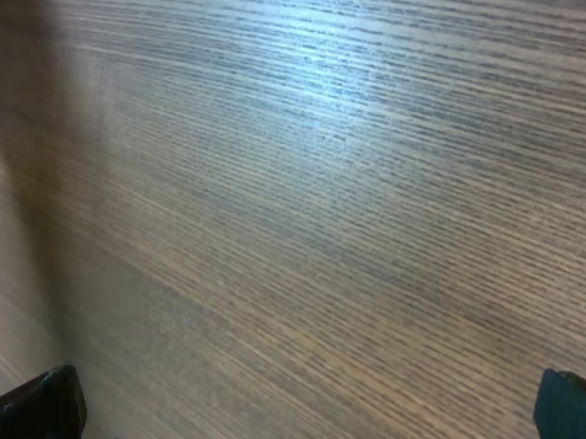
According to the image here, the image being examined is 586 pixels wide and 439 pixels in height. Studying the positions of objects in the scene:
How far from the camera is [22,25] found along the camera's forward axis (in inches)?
11.50

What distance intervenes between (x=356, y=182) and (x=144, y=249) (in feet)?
0.427

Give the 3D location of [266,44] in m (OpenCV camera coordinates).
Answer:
(-0.010, -0.071, 0.191)

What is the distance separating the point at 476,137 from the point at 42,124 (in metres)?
0.257

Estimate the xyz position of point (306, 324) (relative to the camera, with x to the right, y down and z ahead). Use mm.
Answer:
(6, 44, 197)

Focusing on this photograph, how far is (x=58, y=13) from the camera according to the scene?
0.269m

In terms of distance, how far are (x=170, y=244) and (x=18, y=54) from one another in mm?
169

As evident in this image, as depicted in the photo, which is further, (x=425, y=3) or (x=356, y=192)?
(x=356, y=192)

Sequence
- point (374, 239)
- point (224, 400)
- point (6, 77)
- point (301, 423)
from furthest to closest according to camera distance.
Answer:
point (6, 77), point (224, 400), point (301, 423), point (374, 239)

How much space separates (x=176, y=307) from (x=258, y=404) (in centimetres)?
6.4

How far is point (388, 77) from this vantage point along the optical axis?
0.163 m

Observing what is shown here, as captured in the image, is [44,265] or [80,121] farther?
[44,265]

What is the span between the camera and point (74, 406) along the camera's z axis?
0.303 ft

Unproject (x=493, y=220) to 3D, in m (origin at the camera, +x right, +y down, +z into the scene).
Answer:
(0.065, 0.000, 0.149)

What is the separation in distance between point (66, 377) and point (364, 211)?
4.51 inches

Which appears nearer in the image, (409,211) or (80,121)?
(409,211)

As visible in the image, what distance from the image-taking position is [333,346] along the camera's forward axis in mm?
191

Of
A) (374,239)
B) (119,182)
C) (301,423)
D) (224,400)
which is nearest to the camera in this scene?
(374,239)

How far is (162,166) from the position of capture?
0.236 m

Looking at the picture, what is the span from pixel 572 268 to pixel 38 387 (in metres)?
0.139

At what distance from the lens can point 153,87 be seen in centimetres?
23.3

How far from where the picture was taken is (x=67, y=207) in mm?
288

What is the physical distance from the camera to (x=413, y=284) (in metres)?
0.167
